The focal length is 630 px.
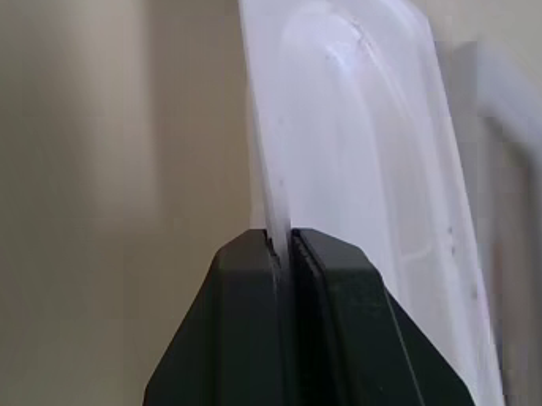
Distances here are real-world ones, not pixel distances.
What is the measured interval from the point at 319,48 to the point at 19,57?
7.4cm

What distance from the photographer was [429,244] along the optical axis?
170mm

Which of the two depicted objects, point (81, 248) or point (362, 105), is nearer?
point (81, 248)

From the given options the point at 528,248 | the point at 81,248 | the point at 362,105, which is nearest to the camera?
the point at 81,248

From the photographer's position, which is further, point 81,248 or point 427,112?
point 427,112

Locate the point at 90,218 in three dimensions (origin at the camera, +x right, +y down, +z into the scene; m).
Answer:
(-0.034, 0.003, 0.116)

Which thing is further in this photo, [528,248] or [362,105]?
[528,248]

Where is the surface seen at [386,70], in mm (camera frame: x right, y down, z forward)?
(32, -37, 176)

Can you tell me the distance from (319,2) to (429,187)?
0.060 meters

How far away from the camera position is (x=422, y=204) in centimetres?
17.3

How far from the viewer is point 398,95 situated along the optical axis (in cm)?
17.8

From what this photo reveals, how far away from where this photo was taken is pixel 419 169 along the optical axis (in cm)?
17.7

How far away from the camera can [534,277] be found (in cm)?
28.2

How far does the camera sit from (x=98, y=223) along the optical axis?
11.8 cm

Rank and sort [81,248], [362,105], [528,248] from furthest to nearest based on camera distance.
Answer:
1. [528,248]
2. [362,105]
3. [81,248]

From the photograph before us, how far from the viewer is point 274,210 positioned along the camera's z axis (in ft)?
0.342

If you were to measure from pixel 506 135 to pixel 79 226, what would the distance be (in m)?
0.223

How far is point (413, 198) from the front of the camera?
170 mm

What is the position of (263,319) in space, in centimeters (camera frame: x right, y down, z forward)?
(-0.1, 1.3, 7.1)

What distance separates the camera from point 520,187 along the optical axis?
285 millimetres

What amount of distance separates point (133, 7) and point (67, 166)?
0.148ft

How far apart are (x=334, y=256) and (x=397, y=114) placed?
10.3 cm

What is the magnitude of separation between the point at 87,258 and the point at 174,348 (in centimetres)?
5.1
